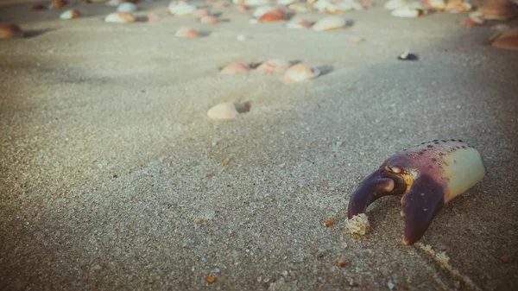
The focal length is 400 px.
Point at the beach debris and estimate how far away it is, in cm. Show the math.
Position in the image: (421, 182)
Opposite edges: (347, 215), (480, 156)
Span in pixels = sqrt((480 - 347)**2 + (215 - 156)**2) = 145 px
Real span ~ 6.7 cm
Distance from the camera = focal length * real span / span in pixels = 400 * 6.7 / 145 = 18.5 cm
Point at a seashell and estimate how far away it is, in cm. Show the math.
Position in the image: (300, 73)
Opposite edges: (284, 75), (319, 71)
Span in pixels = sqrt((319 - 284)**2 + (75 - 71)**2) = 35 px
Real span ~ 2.8 cm
Distance from the camera = focal length * real span / span in pixels = 400 * 2.8 / 35 = 32.0 cm
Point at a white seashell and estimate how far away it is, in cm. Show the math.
Position in the image: (329, 23)
Opposite edges: (311, 27), (346, 22)
Span in pixels = sqrt((346 - 311)**2 + (27 - 22)**2) = 35 px
Real span ~ 4.0 cm
Distance from the camera = focal length * real span / span in pixels = 400 * 4.0 / 35 = 45.7 cm
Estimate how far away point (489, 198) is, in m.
0.198
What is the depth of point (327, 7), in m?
0.515
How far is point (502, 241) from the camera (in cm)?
17.9
